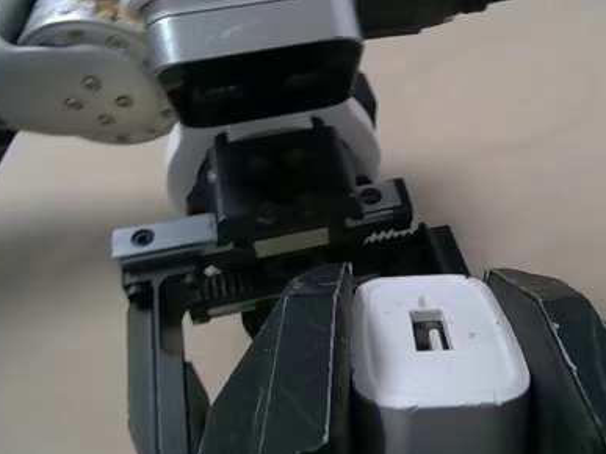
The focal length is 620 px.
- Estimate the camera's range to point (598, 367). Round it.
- 0.06 m
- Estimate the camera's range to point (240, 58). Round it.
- 0.12 m
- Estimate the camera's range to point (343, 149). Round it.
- 0.16 m
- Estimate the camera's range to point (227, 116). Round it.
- 0.14 m
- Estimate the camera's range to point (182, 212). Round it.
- 0.18 m
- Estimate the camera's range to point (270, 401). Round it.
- 0.06 m
